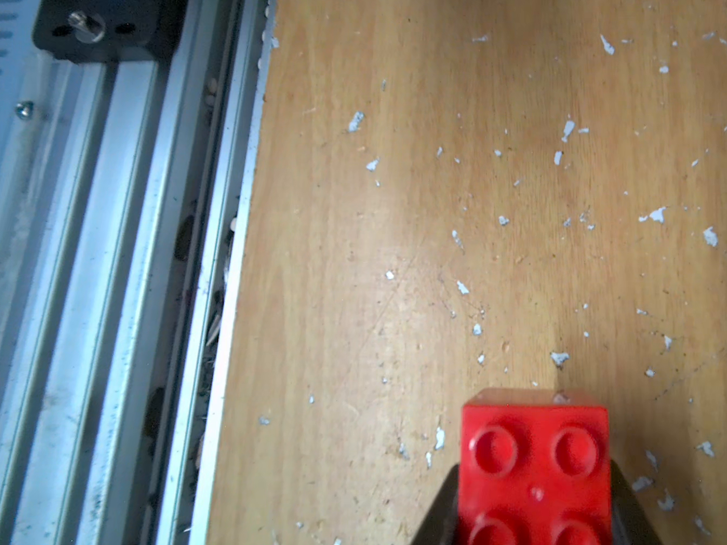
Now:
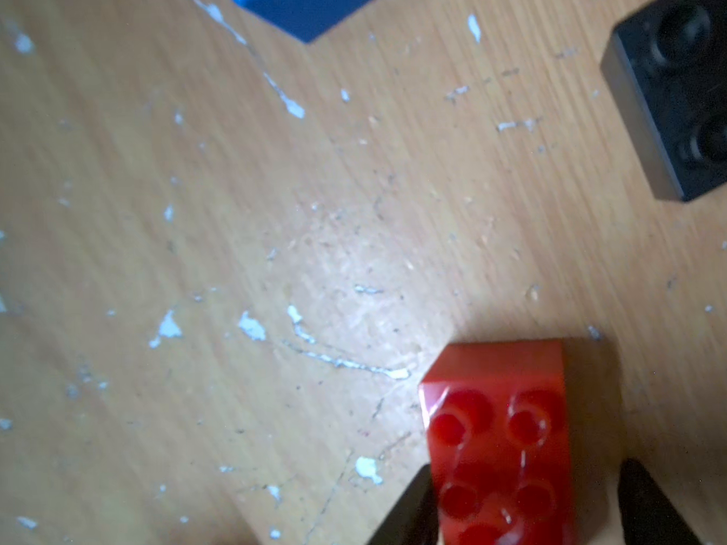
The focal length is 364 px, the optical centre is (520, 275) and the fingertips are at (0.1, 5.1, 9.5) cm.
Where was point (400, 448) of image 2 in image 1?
out of view
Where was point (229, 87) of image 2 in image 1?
out of view
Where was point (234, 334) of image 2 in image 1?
[697, 235]
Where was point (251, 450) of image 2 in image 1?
[666, 306]
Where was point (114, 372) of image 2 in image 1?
[603, 222]
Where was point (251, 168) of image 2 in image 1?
out of view
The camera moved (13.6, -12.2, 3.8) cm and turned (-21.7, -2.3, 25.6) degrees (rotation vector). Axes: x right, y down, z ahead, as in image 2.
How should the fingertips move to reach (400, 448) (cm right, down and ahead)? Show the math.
Match in image 1: out of view, so can't triangulate
Depth by eye ≈ 10.2 cm
Right of the camera ≈ -3.4 cm
Down from the camera ≈ 4.5 cm
Offset = (right, down, depth) - fingertips = (-3.4, 4.5, 10.2) - (0.1, 5.1, 9.5) = (-3.5, -0.6, 0.7) cm
If I closed now, would that point be between the fingertips? maybe
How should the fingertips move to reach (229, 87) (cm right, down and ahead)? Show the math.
Match in image 1: out of view, so can't triangulate
Depth by eye ≈ 8.6 cm
Right of the camera ≈ -6.9 cm
Down from the camera ≈ -4.1 cm
Offset = (right, down, depth) - fingertips = (-6.9, -4.1, 8.6) - (0.1, 5.1, 9.5) = (-7.0, -9.2, -0.9) cm
If I closed now, would that point be between the fingertips? no
